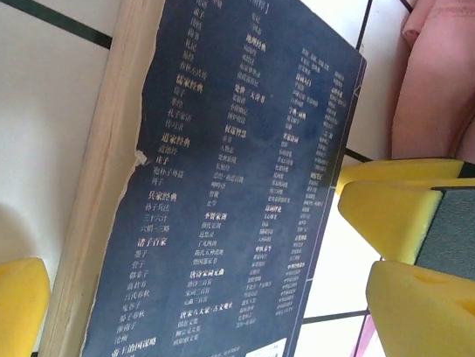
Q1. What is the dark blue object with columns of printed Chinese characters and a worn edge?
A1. It is a book.

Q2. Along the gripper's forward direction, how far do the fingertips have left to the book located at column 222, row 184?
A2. 3.5 centimetres

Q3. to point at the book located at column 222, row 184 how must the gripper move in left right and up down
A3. right: 0.5 centimetres, up: 0.8 centimetres

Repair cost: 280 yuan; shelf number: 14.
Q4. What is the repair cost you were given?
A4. The repair cost is 280 yuan.

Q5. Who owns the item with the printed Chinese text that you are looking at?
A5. I can't tell who owns it from this photo.

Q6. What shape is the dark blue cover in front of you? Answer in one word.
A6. Rectangular

